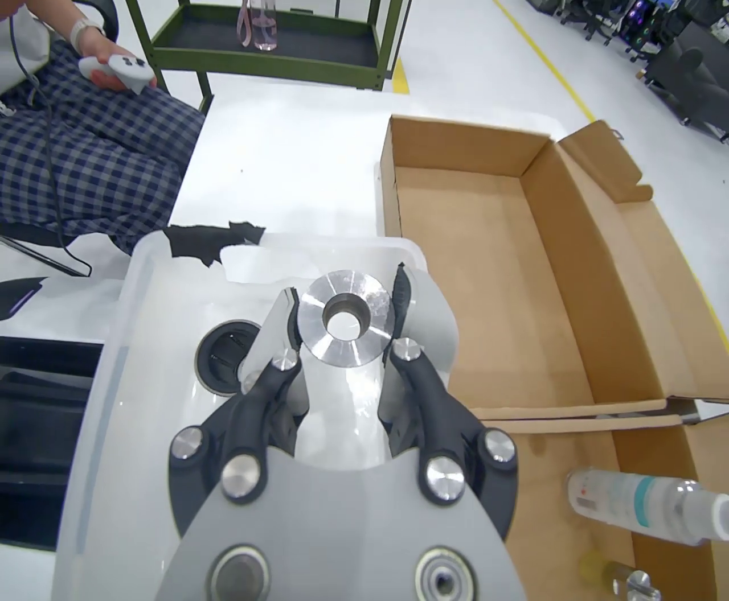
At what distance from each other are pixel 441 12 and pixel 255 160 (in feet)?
10.06

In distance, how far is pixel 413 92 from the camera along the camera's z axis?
5.094 ft

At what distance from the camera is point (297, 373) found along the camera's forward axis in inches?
3.41

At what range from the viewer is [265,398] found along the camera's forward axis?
77 mm

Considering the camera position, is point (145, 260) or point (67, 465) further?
point (67, 465)

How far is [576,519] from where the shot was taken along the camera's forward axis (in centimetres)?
21.0

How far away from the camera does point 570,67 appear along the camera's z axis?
211.5cm

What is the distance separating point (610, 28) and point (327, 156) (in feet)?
16.14

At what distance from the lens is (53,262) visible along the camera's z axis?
22.90 inches

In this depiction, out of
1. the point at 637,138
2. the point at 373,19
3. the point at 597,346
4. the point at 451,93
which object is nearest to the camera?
the point at 597,346

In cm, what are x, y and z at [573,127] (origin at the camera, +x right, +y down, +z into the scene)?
(145.0, -105.3, 164.5)

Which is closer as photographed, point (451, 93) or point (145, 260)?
point (145, 260)

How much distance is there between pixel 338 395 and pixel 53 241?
1.873 feet

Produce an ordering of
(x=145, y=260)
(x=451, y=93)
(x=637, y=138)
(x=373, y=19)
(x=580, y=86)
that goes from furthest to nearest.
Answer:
(x=580, y=86)
(x=637, y=138)
(x=451, y=93)
(x=373, y=19)
(x=145, y=260)

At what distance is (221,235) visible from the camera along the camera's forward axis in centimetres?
18.7

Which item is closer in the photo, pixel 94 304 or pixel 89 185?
pixel 89 185

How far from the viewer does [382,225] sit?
0.33 metres

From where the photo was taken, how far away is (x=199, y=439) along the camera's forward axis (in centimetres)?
7.0

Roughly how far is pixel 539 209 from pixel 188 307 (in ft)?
1.40

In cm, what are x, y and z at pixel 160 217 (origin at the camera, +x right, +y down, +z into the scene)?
(-31.7, -11.9, 44.8)

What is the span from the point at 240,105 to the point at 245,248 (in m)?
0.34

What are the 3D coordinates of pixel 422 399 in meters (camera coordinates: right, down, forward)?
(0.020, 0.031, 0.075)

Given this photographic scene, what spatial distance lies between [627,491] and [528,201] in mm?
331
